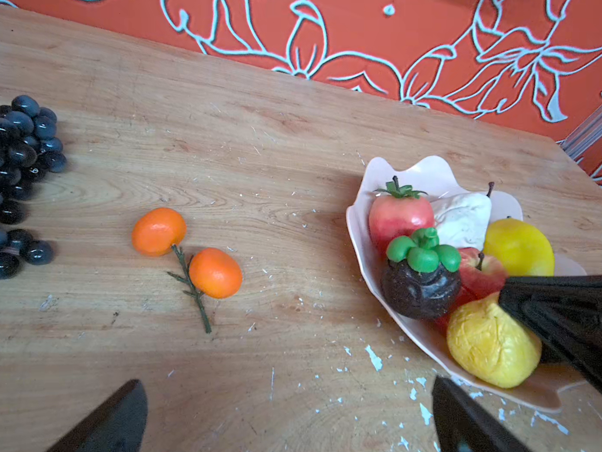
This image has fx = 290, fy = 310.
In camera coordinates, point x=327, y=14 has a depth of 49 centimetres.
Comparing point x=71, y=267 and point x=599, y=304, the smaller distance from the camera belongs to point x=599, y=304.
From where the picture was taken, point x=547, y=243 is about 30 centimetres away.
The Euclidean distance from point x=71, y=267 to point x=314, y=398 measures 22 centimetres.
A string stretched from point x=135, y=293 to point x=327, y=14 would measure 49 centimetres.
